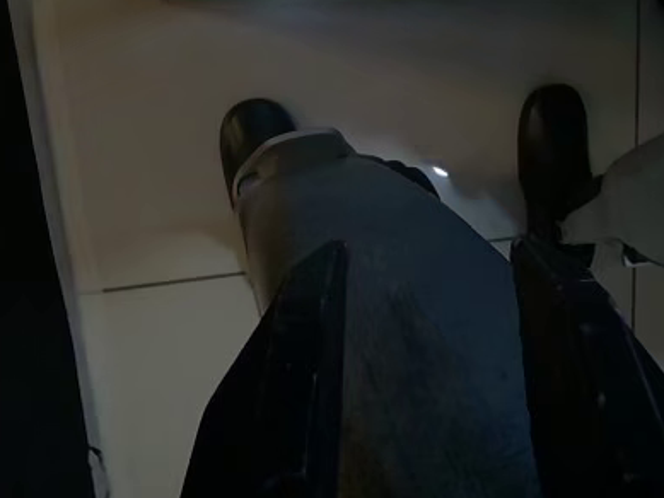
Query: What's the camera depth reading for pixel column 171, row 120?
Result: 23.0 inches
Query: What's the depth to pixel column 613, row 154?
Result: 25.7 inches
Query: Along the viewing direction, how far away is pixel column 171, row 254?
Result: 23.9 inches
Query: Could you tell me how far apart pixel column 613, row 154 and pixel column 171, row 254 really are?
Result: 16.7 inches
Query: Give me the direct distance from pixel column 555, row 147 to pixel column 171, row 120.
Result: 13.5 inches
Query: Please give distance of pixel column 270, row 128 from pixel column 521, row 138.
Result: 9.3 inches
